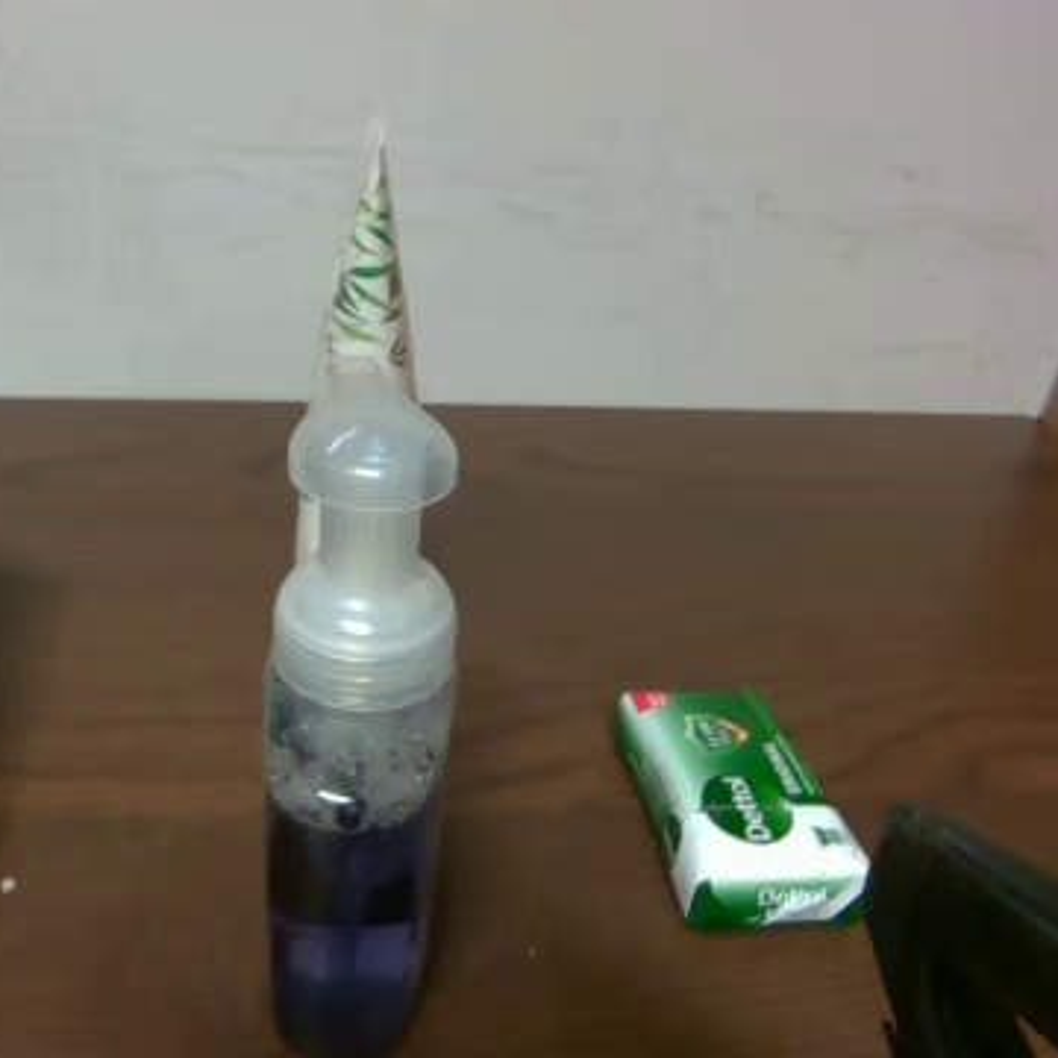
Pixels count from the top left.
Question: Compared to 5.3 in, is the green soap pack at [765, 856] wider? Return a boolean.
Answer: False

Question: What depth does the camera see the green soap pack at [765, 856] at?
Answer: Approx. 0.282 m.

